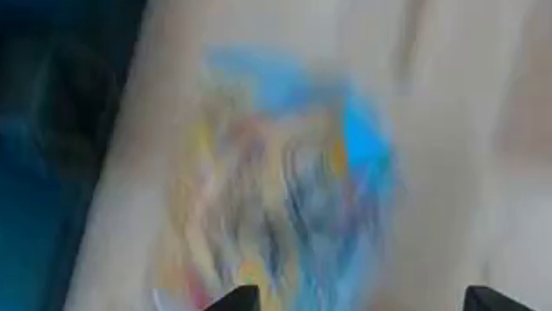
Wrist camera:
(1) What is the distance between the camera and the surface at [119, 219]? [mm]
Solution: roughly 313 mm
(2) Of the surface at [26, 262] and the surface at [501, 301], which has the smaller depth?
Solution: the surface at [501, 301]
(3) Quick one: depth of the surface at [131, 279]? [mm]
Solution: roughly 301 mm
